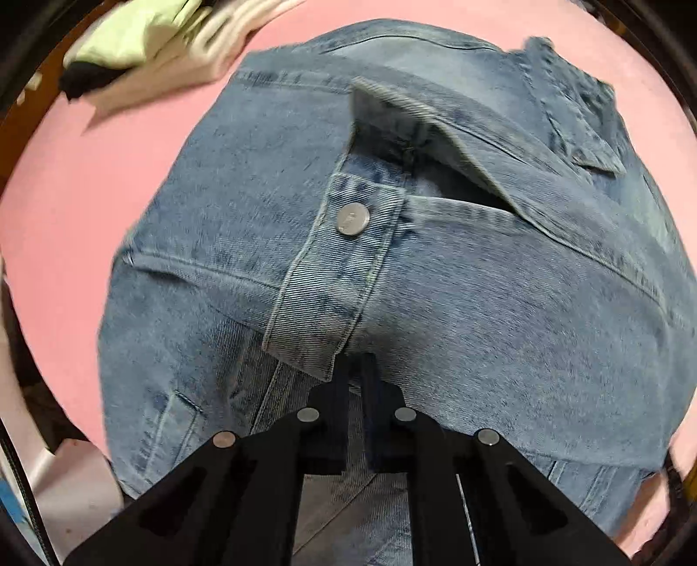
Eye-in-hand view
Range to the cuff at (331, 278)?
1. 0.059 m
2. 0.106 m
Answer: 2
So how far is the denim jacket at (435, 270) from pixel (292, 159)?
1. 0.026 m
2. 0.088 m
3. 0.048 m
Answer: 2
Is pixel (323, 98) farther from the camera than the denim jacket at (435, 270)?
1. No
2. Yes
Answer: 2
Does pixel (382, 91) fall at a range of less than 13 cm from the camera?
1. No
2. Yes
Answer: 2
